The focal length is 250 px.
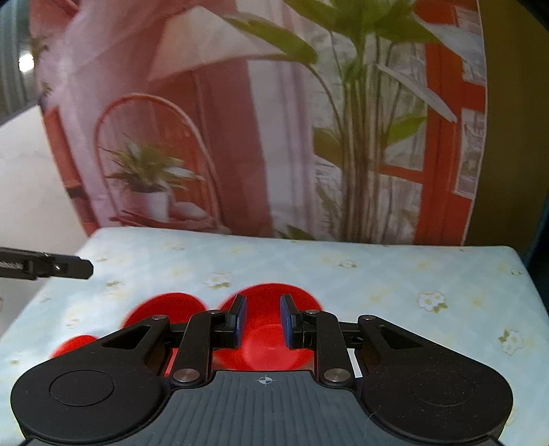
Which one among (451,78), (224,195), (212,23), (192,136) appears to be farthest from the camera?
(224,195)

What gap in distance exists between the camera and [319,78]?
335mm

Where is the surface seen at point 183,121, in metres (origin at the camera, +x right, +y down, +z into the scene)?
(-0.161, -0.239, 0.464)

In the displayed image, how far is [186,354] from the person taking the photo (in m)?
0.07

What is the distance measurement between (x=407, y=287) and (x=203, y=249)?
35.4cm

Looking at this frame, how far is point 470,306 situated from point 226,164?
48.9 centimetres

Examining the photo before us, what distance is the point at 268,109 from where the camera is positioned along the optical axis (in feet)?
1.31

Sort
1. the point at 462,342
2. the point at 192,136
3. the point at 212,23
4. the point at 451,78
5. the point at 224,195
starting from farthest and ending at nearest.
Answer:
the point at 224,195 → the point at 192,136 → the point at 212,23 → the point at 451,78 → the point at 462,342

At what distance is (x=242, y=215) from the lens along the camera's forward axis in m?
0.56

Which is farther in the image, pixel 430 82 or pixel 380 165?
pixel 380 165

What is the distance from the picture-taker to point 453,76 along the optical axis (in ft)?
0.80

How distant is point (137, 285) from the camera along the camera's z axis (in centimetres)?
40.8

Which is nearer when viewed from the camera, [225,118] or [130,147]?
[225,118]

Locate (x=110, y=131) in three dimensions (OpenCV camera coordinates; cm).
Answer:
(-39.7, -28.2, 54.3)

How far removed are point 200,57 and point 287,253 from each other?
0.39 metres

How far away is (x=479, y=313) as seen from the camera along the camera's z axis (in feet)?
0.80

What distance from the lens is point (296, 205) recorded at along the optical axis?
1.622 feet

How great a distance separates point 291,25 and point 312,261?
38.1 cm

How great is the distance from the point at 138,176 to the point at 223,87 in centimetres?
34.0

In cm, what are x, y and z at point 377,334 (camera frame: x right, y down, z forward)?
(3.7, 3.1, 7.5)

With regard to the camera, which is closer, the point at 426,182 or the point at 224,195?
the point at 426,182

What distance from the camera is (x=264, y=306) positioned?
11.78 inches

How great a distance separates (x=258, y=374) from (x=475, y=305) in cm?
35.7
